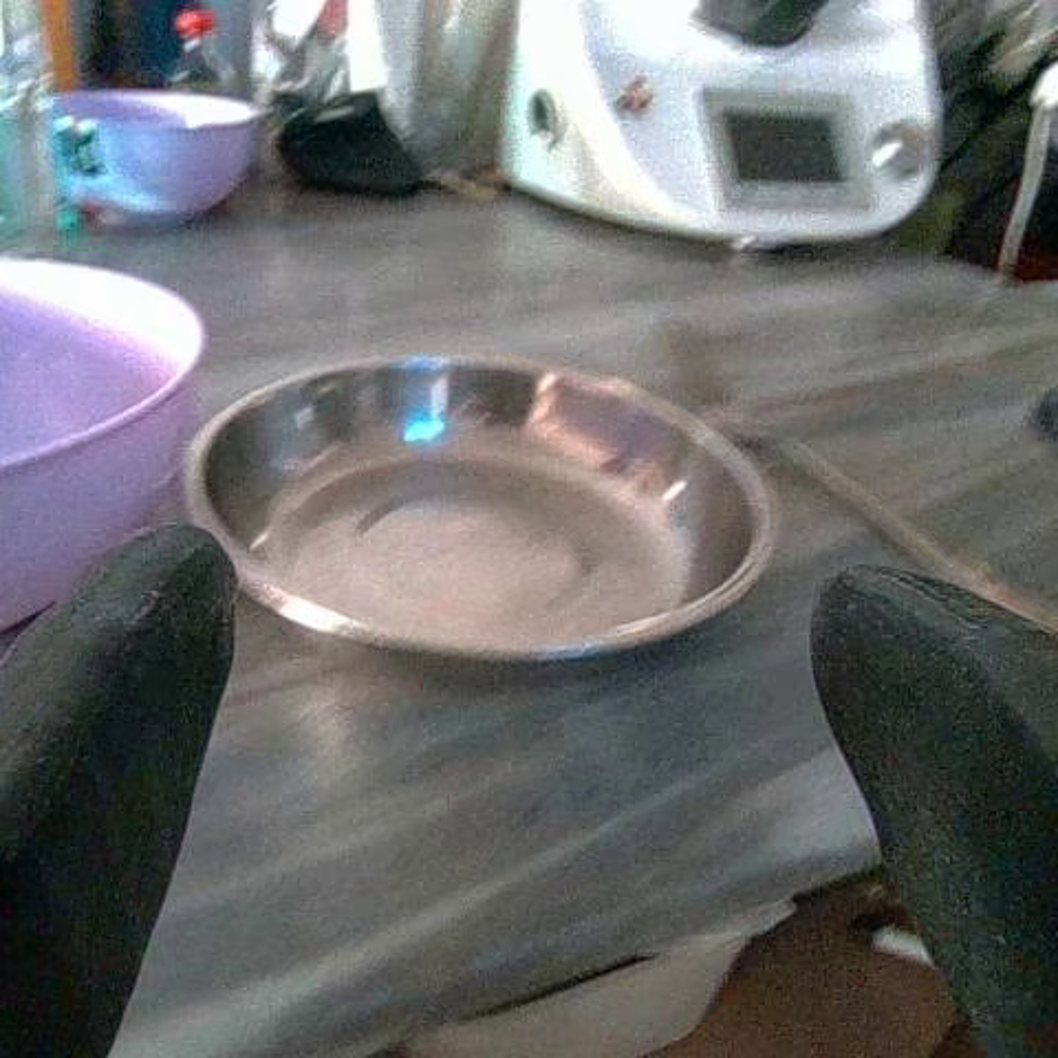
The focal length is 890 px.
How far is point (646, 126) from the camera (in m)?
0.559
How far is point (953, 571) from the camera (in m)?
0.276
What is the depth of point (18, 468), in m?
0.162
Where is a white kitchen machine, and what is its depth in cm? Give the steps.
Position in the image: (750, 122)
Edge pixels: (503, 123), (937, 123)
Span in pixels = 937 − 503 = 434 px
Real span ≈ 31.2 cm
Distance = focal length × real span ÷ span in pixels = 890 × 31.2 ÷ 434 = 64.0 cm
